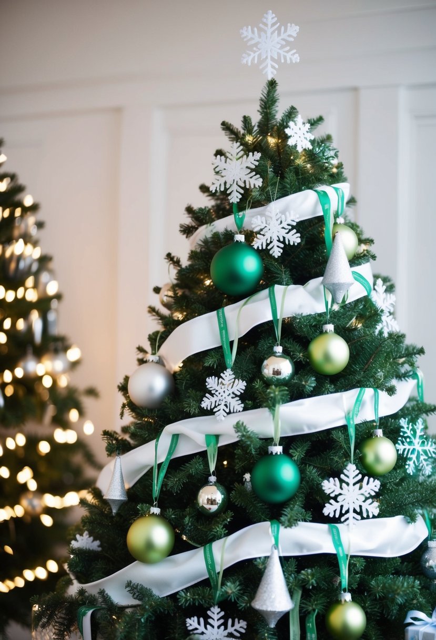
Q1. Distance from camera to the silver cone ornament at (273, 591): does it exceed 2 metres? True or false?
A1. false

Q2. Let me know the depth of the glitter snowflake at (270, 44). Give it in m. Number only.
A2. 1.65

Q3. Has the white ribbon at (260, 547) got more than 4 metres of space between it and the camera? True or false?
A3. false

